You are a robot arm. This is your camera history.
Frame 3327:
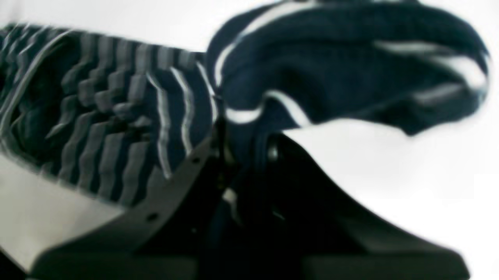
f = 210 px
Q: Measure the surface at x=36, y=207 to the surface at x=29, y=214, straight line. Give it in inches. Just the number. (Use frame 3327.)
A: 0.5
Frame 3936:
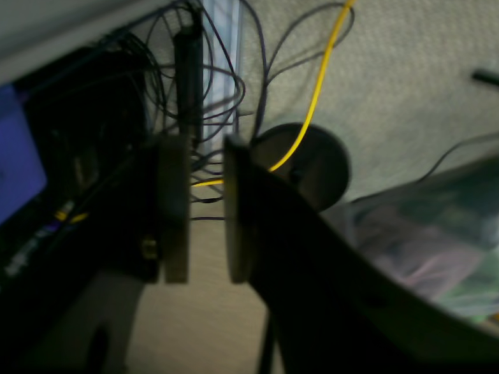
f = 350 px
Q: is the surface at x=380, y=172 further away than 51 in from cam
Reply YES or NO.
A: NO.
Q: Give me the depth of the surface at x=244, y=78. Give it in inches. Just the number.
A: 25.5
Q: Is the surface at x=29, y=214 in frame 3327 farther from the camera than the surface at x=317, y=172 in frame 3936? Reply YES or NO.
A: NO.
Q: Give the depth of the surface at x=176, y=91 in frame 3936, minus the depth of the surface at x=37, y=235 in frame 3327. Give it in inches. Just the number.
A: 15.6
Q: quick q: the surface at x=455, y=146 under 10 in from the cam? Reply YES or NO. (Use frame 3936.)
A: NO.
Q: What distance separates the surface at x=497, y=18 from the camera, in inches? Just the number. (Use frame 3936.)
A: 21.1
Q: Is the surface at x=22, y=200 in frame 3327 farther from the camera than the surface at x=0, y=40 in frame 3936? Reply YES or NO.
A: YES.
